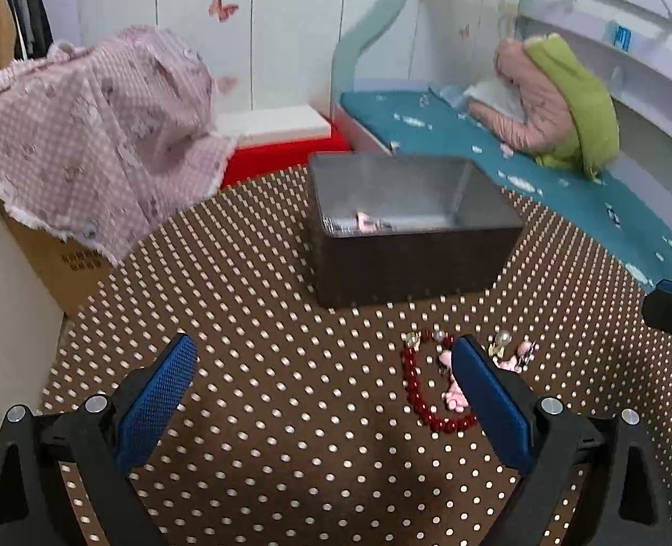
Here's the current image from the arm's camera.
In this photo, of the surface at 394,241 and the surface at 324,308, the more distant one is the surface at 324,308.
Judging by eye, the surface at 135,160 is 24 inches from the camera.
In this photo, of the surface at 490,92 and the surface at 540,330, the one closer to the camera is the surface at 540,330.
Comparing the surface at 144,2 with the surface at 460,19, the nearer to the camera is the surface at 144,2.
distance from the surface at 394,241 to the surface at 460,19 is roughly 69 inches
